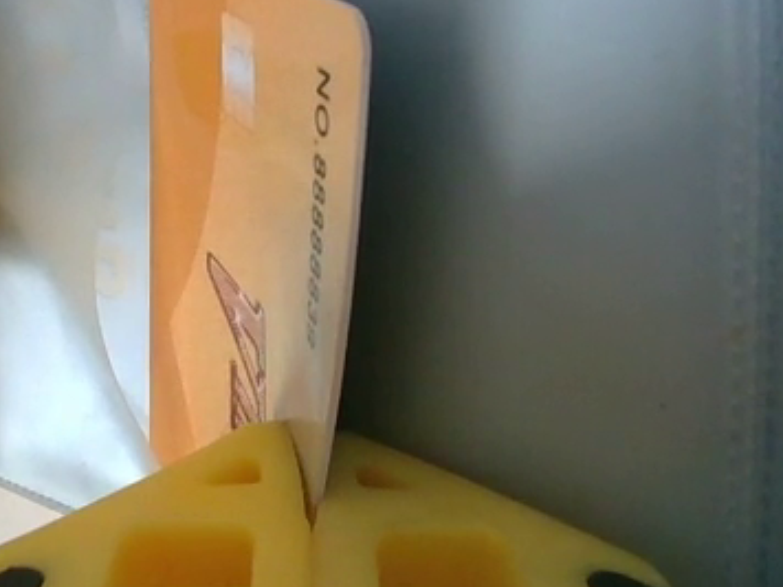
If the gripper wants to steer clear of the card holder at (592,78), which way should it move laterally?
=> left
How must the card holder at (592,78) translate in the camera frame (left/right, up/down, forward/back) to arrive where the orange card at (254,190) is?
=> left: 30 mm, down: 10 mm, forward: 10 mm
